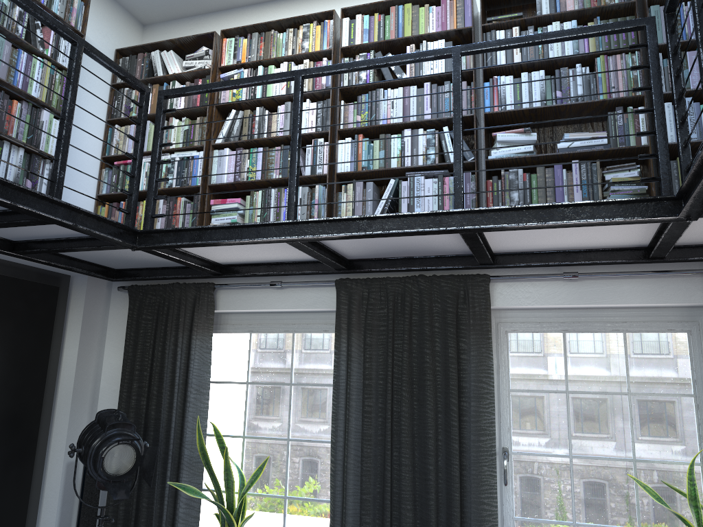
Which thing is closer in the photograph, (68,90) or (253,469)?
(68,90)

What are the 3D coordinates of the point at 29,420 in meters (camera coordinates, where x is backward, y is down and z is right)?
(-3.82, 1.14, -2.02)

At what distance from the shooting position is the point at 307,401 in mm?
3897

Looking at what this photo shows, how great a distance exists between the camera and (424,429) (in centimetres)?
336

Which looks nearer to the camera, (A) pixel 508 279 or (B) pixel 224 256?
(A) pixel 508 279

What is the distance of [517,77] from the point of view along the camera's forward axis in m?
3.66

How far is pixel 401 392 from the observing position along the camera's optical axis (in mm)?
3444

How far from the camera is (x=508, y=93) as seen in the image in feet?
11.5

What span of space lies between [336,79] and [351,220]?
1.42 m

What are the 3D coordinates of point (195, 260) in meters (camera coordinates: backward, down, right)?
(-3.82, 0.13, -0.98)

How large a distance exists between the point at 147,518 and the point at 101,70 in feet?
10.1

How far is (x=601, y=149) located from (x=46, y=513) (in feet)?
13.1

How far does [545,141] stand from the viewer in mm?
3635

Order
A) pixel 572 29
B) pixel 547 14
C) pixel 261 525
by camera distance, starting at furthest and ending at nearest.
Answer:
1. pixel 261 525
2. pixel 547 14
3. pixel 572 29

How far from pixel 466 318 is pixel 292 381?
1.23 m

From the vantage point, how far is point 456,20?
373 cm

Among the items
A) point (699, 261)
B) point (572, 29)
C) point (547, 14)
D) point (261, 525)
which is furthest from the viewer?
point (261, 525)

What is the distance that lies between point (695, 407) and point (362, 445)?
179cm

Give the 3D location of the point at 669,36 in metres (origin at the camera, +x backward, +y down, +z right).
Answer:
(-2.56, -0.85, 1.34)

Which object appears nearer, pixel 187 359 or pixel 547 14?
pixel 547 14

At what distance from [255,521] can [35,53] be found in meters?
3.13

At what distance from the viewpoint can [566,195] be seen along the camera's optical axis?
327 cm

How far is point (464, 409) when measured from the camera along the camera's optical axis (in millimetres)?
3374
